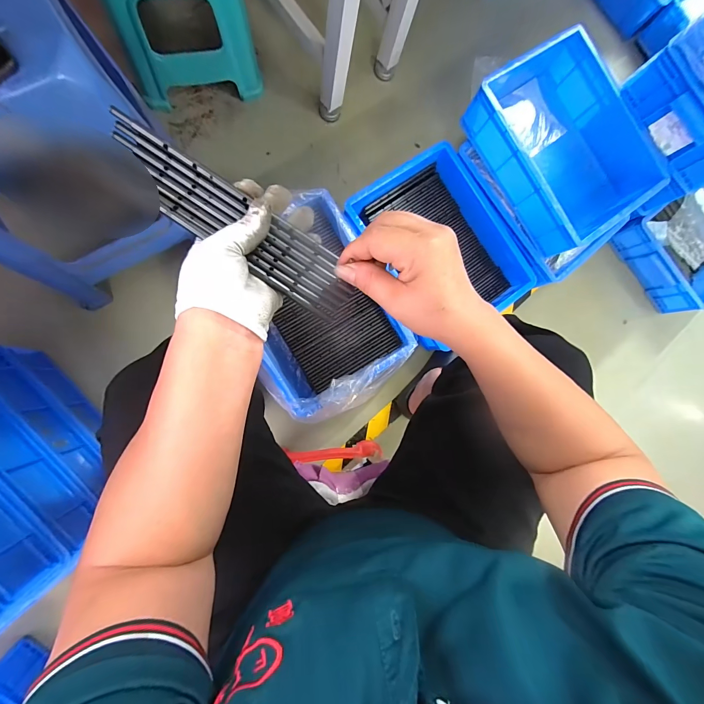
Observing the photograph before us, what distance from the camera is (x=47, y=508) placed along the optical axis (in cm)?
44.3

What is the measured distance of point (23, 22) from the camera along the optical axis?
332 millimetres

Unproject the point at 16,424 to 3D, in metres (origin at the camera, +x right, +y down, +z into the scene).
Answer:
(-0.522, 0.113, 0.503)

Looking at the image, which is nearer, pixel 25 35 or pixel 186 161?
pixel 186 161

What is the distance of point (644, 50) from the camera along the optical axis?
3.535 feet

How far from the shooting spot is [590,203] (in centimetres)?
85.0

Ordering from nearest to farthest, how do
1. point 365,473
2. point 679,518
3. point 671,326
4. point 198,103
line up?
point 679,518 → point 365,473 → point 198,103 → point 671,326

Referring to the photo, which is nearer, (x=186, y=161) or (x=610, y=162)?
(x=186, y=161)

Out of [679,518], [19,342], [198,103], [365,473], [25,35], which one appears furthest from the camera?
[198,103]

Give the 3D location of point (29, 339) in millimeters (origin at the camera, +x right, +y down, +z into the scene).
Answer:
(-728, -27, 729)

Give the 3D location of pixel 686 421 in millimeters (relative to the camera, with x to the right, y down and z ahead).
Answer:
(1058, 220, 1022)

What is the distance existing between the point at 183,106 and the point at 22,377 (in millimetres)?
696

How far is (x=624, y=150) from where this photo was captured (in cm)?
79.3

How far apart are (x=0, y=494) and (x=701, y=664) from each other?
659mm

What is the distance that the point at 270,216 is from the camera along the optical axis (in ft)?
0.882

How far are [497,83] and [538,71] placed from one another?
0.157 m

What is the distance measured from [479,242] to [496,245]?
0.043 m

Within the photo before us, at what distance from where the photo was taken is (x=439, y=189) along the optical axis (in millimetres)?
837

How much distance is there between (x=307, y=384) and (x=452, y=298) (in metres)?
0.584

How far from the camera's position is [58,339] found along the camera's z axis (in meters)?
0.762

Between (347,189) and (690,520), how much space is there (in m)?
0.845

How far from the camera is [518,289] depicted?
0.797m

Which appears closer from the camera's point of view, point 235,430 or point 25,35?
point 235,430
